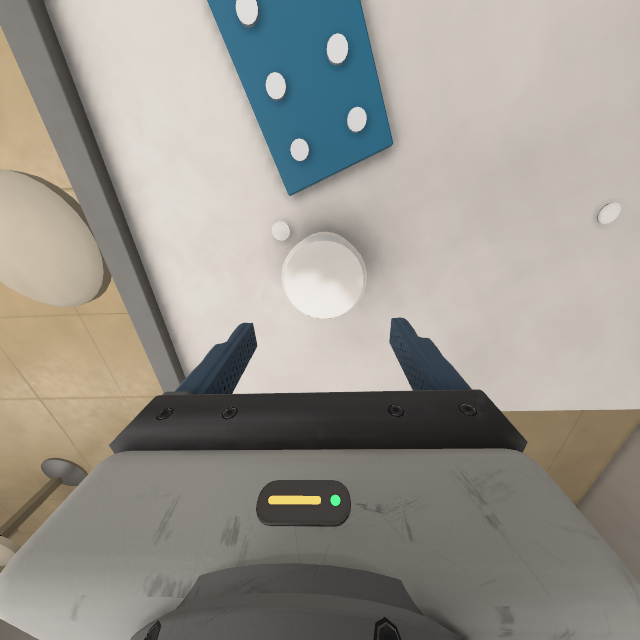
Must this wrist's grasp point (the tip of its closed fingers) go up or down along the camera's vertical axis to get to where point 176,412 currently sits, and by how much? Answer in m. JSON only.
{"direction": "down", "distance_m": 0.020}

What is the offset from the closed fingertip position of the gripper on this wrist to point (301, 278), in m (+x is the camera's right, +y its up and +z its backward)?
(-0.022, 0.056, -0.091)

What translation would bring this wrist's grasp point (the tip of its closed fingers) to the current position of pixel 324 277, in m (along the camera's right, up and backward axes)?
(0.004, 0.057, -0.090)

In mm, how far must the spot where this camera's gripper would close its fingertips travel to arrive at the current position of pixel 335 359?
259

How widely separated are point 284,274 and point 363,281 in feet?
0.293

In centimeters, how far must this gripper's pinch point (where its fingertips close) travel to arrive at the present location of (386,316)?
23.7

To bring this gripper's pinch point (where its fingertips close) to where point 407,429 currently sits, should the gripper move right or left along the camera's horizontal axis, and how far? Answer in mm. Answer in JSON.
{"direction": "right", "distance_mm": 22}

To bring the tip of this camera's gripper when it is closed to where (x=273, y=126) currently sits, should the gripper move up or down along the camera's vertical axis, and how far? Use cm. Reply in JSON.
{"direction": "up", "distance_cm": 23.6}

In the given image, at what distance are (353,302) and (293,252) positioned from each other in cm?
8.8

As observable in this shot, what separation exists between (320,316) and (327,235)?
3.63 inches

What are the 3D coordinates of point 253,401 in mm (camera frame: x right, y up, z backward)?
(-22, -27, -73)

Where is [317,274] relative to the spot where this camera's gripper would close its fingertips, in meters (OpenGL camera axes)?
(-0.004, 0.060, -0.088)

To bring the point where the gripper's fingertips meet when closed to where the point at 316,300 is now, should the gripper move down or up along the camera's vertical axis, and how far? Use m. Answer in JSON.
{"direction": "up", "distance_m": 0.032}

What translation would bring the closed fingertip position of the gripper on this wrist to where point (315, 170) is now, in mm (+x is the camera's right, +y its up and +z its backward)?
(-7, 196, -118)

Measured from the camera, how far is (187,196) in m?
0.308

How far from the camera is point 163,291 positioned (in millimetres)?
367

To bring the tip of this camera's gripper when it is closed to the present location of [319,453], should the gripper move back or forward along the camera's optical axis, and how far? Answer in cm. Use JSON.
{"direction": "back", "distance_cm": 10.7}

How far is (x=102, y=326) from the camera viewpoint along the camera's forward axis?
4.223 ft

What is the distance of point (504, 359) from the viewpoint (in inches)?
15.85

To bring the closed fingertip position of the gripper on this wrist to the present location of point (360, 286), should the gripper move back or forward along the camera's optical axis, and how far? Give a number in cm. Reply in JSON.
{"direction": "forward", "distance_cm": 9.3}
